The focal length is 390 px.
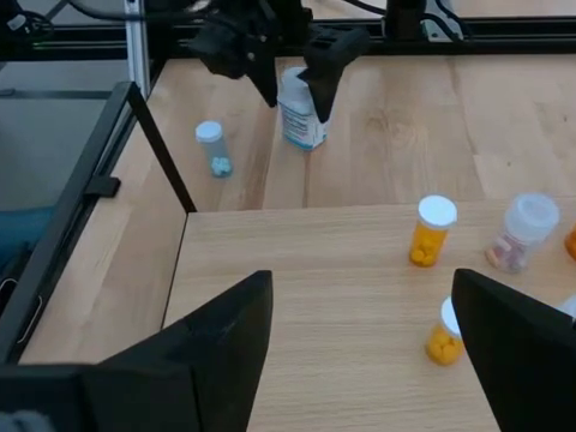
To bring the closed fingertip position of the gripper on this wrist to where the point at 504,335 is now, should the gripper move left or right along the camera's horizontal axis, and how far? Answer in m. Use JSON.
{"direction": "right", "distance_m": 0.024}

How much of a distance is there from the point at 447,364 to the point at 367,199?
19.5cm

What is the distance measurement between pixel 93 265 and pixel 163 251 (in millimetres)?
68

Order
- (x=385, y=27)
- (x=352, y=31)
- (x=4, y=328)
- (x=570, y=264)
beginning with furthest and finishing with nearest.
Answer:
(x=385, y=27)
(x=352, y=31)
(x=570, y=264)
(x=4, y=328)

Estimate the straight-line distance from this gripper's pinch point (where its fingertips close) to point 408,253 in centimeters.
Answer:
21.7

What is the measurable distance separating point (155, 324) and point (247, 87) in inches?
13.63

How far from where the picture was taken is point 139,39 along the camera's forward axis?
551 mm

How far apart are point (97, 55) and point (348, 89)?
395 millimetres

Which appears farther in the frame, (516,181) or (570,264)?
(516,181)

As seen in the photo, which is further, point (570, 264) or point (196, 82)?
point (196, 82)

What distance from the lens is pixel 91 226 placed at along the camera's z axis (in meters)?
0.425

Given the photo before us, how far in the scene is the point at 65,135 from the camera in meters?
1.937

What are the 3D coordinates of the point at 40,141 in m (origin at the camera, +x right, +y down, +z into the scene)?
(-1.153, -0.351, 1.926)

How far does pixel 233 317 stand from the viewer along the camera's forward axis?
7.6cm

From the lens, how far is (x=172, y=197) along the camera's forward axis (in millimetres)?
438

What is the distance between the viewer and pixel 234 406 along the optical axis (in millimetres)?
77

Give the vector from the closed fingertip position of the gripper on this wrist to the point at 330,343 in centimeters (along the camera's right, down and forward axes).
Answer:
(1.0, 7.2, 16.6)

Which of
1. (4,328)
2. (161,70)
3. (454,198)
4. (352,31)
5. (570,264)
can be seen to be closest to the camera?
(4,328)

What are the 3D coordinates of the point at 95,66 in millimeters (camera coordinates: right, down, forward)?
(-298, -233, 633)

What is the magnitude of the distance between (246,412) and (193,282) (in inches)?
9.49

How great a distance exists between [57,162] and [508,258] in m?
1.962

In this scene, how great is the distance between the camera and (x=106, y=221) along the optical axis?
16.81 inches

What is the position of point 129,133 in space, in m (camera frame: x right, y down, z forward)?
(-0.200, -0.104, 0.512)

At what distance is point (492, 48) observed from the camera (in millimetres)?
540

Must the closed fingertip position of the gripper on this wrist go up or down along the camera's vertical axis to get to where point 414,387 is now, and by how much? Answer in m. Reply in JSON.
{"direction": "down", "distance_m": 0.094}

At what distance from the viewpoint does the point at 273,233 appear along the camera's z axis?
336mm

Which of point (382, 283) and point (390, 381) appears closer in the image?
point (390, 381)
